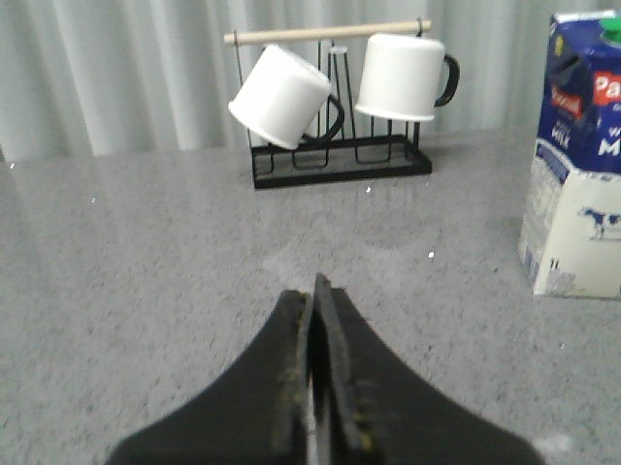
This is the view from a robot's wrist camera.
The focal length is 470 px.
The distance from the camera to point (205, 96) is 0.739 m.
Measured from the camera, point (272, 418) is 0.063 m away.
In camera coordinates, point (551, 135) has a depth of 0.361 m.
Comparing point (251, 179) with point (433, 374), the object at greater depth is point (251, 179).
